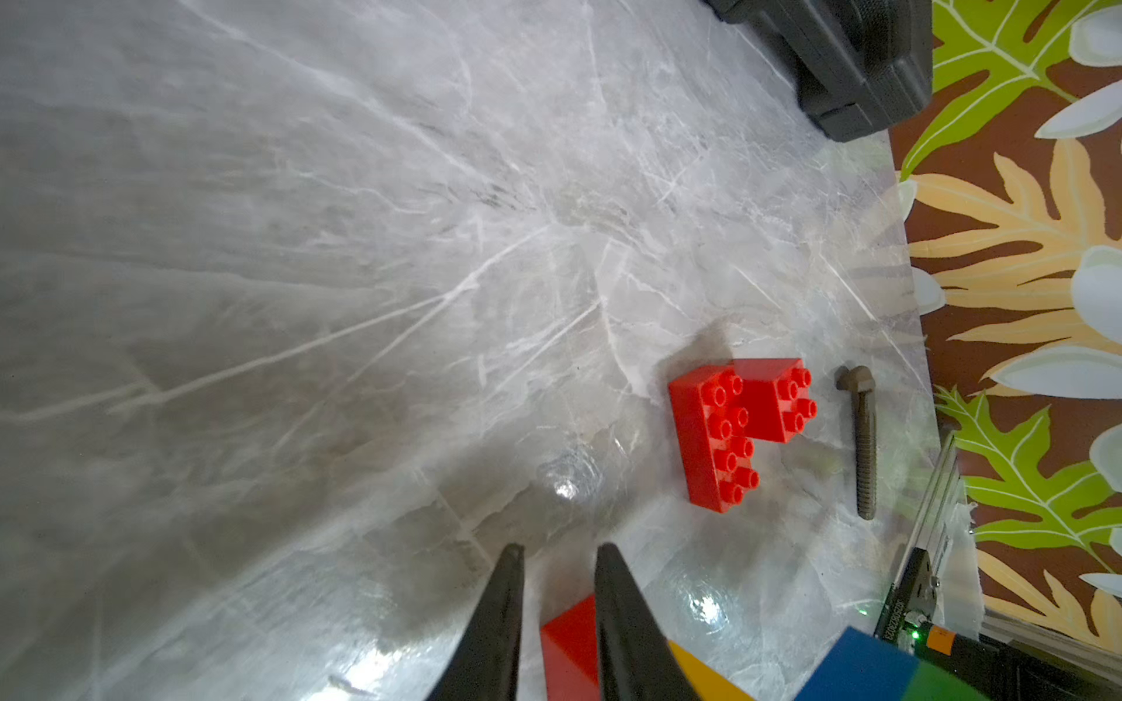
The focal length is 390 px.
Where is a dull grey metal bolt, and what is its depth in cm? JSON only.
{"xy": [855, 381], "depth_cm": 31.9}
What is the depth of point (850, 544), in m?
0.332
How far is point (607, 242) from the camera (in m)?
0.183
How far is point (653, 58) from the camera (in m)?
0.207
